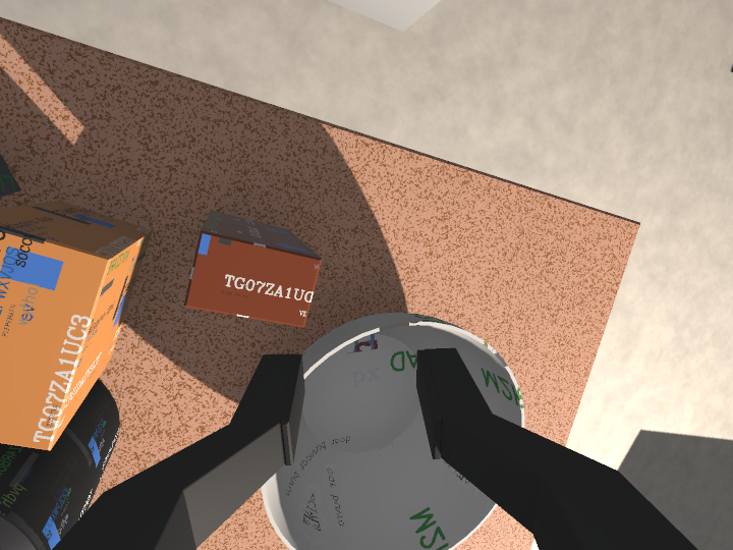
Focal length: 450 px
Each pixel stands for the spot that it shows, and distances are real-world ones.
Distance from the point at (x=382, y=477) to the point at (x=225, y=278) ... 18.7 cm
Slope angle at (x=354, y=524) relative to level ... 70°
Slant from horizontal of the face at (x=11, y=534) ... 45°
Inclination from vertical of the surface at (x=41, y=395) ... 90°
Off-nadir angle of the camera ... 21°
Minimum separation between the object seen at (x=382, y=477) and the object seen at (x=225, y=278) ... 2.5 cm
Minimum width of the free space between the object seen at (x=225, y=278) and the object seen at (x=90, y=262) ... 2.5 cm
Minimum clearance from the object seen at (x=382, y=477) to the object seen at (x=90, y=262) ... 7.5 cm
